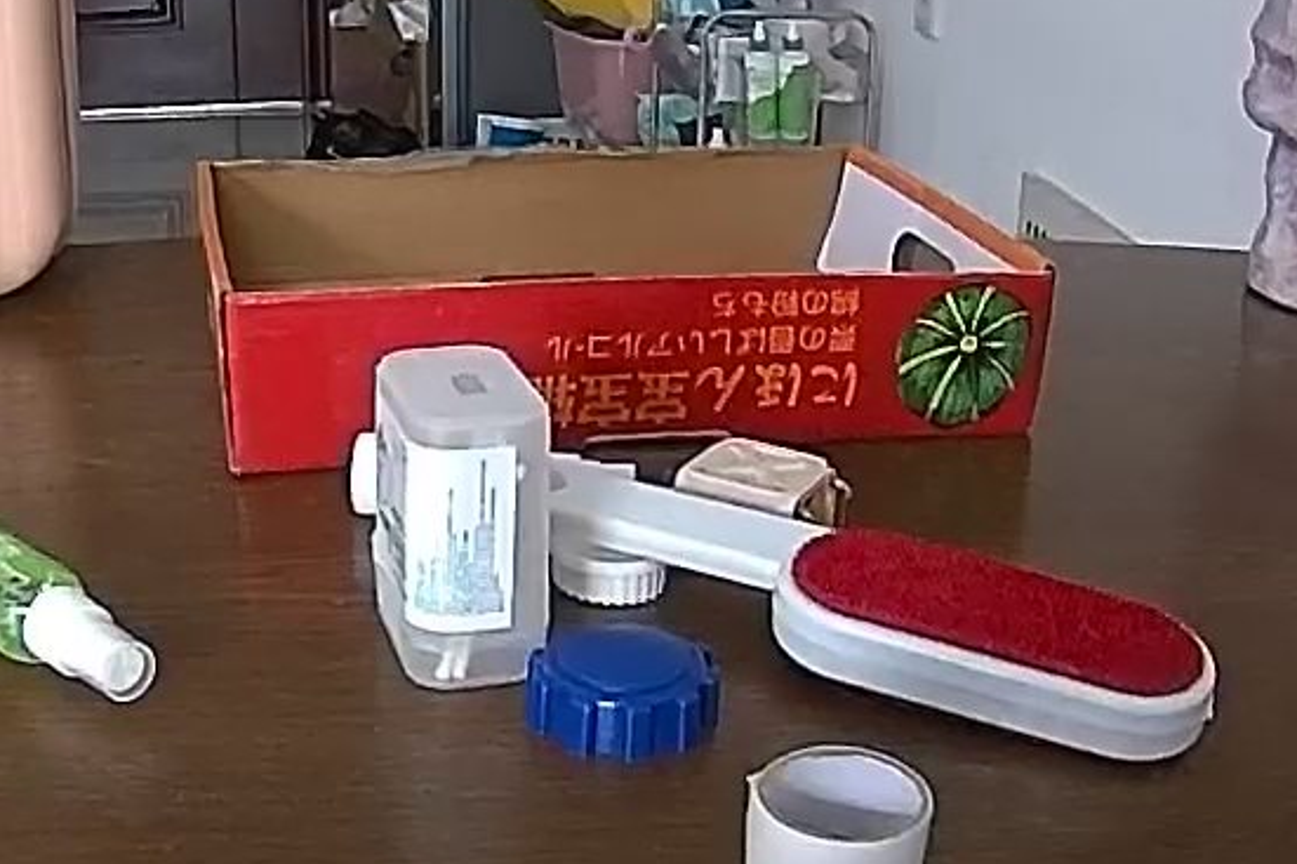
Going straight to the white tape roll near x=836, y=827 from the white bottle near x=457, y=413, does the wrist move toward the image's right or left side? Right
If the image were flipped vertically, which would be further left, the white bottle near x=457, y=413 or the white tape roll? The white bottle
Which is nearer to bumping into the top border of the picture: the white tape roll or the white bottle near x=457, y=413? The white bottle
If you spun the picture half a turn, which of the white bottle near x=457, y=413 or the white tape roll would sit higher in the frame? The white tape roll
